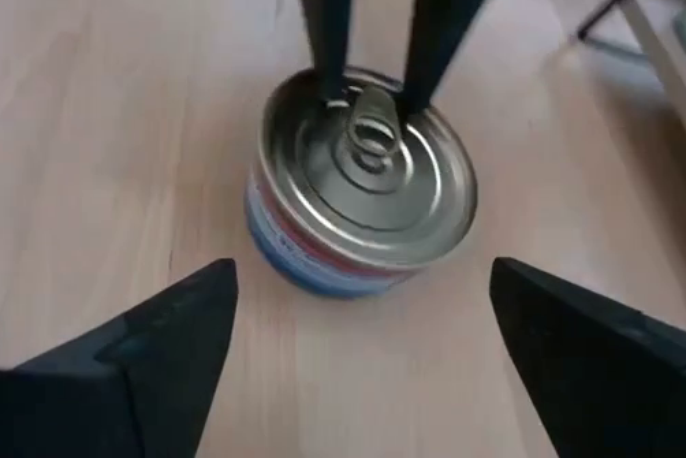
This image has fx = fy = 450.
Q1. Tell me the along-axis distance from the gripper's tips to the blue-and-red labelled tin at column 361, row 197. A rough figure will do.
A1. 5 centimeters

